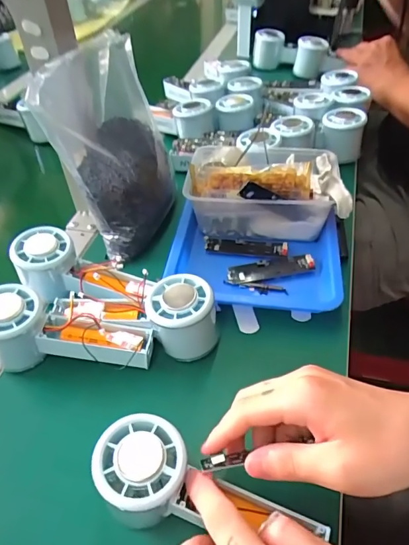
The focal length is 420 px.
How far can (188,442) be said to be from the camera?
34.0cm

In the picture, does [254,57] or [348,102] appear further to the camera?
[254,57]

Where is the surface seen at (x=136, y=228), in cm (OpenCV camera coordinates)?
(-7.3, -4.7, 45.1)

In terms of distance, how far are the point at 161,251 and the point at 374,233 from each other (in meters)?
0.418

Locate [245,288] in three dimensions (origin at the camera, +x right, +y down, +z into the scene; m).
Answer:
(0.042, 0.017, 0.432)

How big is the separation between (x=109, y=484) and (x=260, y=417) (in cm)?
9.9

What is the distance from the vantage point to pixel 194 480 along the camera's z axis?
0.854ft

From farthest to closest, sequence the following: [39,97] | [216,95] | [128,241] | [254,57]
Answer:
[254,57] > [216,95] > [128,241] > [39,97]

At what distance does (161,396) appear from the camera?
0.358 metres

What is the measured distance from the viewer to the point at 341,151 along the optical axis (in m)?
0.588

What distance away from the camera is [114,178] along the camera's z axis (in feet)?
1.394

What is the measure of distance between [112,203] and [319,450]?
0.303m

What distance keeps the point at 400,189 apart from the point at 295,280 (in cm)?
44.0

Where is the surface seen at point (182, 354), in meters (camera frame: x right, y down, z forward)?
(-0.020, 0.073, 0.372)

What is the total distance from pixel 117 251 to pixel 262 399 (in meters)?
0.268

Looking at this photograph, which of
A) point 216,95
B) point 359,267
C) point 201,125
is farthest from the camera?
point 359,267

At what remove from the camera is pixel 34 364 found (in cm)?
37.6

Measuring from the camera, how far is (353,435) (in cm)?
23.4

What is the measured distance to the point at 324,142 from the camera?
601mm

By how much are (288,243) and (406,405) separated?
25.4cm

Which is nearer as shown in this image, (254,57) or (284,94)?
(284,94)

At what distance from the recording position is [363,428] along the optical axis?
0.762 feet

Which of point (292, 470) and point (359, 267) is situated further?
point (359, 267)
